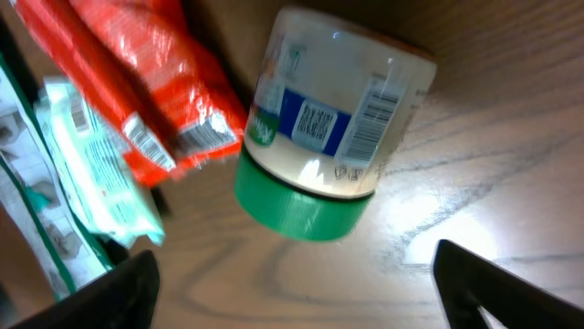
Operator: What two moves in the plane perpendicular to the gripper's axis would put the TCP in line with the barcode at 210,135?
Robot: Left by 4.5 centimeters, then up by 1.6 centimeters
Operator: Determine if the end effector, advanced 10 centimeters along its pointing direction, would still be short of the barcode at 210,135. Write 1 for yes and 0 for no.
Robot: 0
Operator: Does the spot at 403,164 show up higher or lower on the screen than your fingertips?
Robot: Higher
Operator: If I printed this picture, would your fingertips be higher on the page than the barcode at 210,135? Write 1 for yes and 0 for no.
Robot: 0
